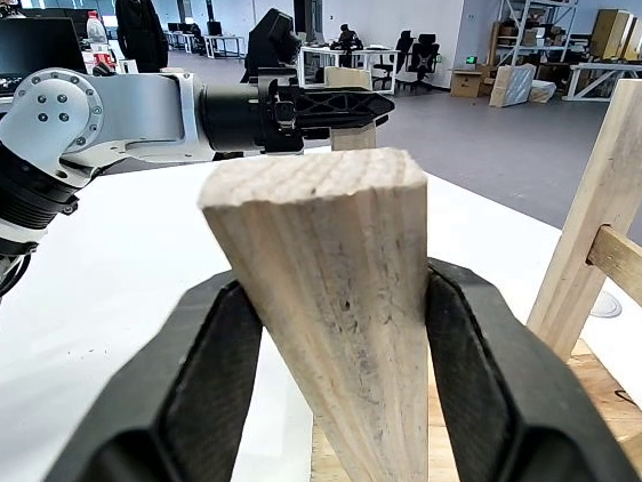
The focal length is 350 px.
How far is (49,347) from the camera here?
1.116 ft

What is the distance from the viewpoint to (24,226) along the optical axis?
250mm

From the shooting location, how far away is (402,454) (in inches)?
5.18

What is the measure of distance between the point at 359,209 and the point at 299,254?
16 millimetres

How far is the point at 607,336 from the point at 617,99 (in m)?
0.262

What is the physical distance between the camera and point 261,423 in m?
0.263

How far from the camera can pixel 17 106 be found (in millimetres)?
226

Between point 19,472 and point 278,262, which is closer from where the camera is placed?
point 278,262

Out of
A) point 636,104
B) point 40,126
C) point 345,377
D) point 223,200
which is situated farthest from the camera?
point 40,126

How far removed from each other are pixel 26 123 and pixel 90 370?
0.694ft

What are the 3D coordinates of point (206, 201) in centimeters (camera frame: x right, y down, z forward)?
(-2.3, -0.8, 7.1)

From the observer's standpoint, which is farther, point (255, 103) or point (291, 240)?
point (255, 103)

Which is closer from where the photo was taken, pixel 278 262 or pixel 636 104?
pixel 278 262

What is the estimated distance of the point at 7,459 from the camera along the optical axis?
25.0 centimetres

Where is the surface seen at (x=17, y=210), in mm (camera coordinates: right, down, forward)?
(-206, -20, 242)

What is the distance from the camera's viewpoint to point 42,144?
231 millimetres

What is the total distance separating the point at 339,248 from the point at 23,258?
31.3 centimetres

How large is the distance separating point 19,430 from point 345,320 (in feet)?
1.079

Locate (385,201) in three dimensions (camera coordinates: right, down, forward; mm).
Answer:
(13, -8, 70)

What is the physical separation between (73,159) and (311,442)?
258 millimetres

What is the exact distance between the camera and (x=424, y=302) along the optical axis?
0.085 m

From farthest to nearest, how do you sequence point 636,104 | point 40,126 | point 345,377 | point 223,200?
point 40,126, point 636,104, point 345,377, point 223,200

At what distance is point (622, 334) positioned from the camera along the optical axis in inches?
12.79
